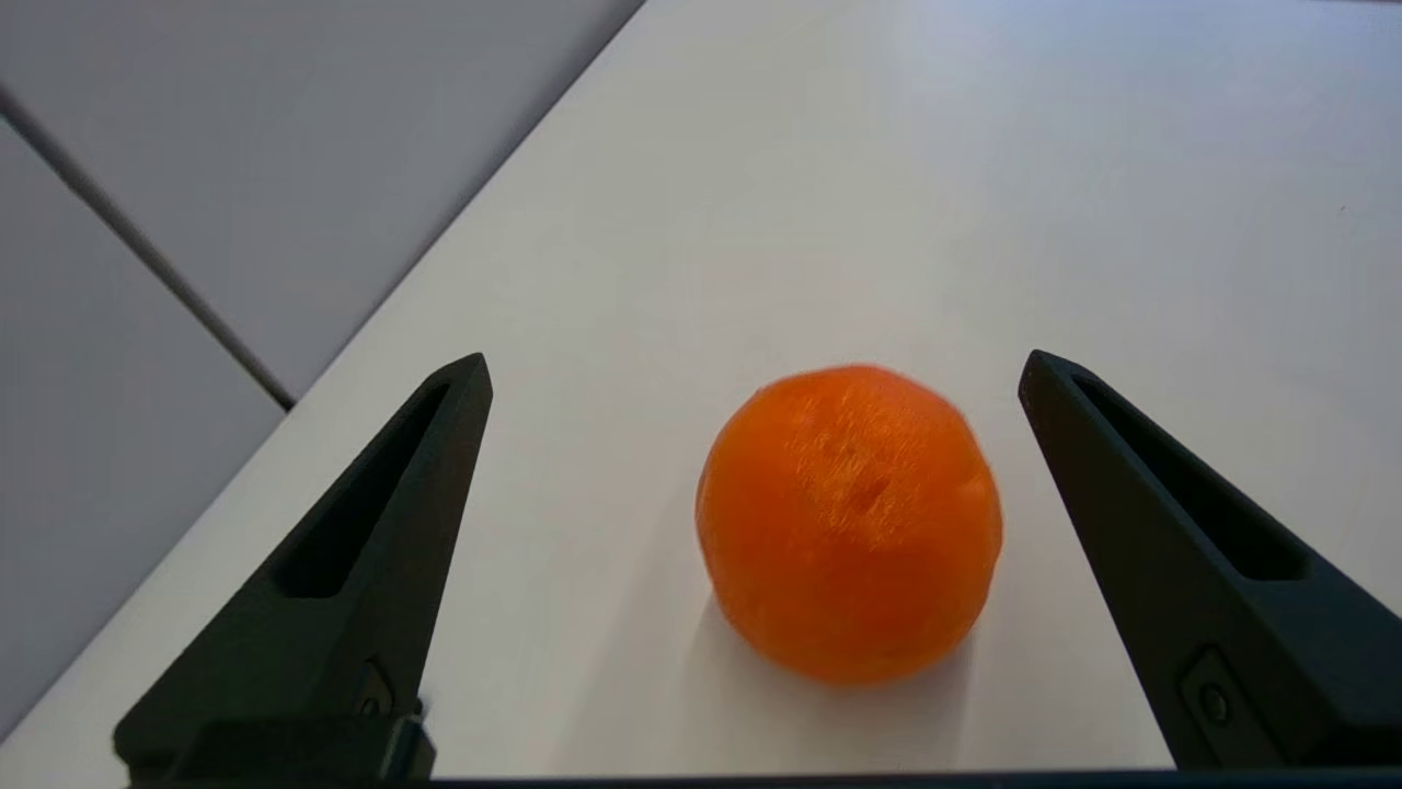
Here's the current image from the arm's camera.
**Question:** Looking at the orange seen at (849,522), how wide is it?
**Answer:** around 67mm

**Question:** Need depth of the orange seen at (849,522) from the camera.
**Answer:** around 145mm

